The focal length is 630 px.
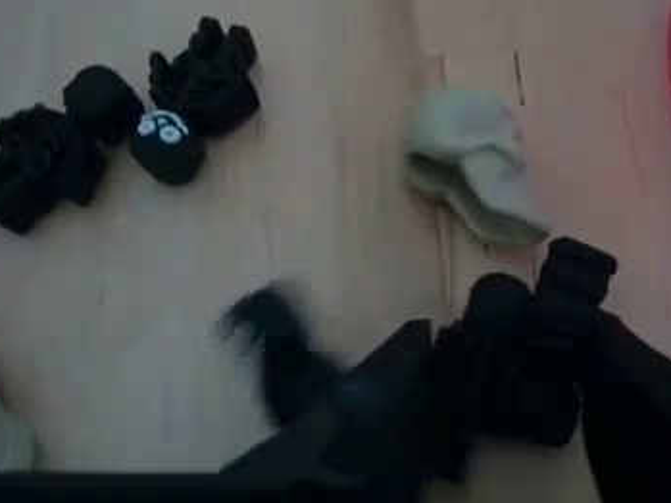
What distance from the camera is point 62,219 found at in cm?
13.1

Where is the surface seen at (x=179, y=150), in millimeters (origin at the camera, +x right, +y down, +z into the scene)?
(-28, -19, 122)

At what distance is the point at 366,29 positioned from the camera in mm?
140

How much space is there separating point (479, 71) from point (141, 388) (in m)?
0.09

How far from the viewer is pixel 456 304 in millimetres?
117

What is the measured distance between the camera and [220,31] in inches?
5.21

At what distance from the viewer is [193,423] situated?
11.5cm

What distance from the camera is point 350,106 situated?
0.438ft

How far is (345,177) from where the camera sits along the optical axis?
0.420 feet

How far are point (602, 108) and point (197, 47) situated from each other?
85mm

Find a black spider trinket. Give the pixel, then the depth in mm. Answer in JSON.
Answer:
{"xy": [525, 348], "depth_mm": 101}

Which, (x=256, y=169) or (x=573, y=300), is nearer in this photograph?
(x=573, y=300)

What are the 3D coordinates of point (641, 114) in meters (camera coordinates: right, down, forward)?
(0.066, -0.030, 0.126)

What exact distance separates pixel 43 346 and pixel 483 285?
80mm

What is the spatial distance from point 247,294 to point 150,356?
0.065 ft

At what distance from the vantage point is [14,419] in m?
0.11
